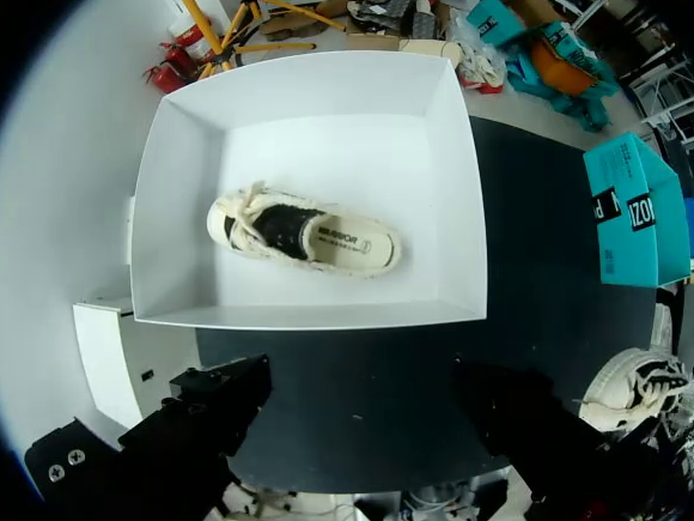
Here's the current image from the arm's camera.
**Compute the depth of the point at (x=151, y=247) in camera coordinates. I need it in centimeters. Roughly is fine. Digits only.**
25

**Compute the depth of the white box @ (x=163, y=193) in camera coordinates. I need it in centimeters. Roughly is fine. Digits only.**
27

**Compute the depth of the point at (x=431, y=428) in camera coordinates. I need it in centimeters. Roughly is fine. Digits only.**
33

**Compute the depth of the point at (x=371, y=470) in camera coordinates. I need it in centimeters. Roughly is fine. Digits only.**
33

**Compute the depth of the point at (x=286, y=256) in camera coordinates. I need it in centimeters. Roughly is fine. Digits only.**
27

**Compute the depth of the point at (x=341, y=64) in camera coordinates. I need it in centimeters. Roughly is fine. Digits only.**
23

